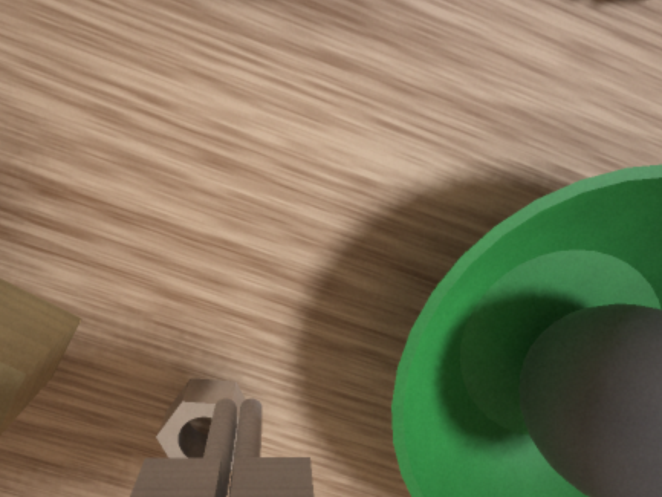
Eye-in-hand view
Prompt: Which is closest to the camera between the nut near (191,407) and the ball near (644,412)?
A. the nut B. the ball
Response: B

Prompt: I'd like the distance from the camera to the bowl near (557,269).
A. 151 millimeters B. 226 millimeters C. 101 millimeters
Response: A

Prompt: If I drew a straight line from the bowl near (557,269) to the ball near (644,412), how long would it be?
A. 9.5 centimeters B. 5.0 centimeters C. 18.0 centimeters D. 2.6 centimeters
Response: B

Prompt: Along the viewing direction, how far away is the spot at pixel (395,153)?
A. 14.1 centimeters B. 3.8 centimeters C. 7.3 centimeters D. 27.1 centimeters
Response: A

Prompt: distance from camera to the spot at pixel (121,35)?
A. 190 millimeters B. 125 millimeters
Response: B

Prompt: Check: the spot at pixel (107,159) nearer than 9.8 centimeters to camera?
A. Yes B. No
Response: B

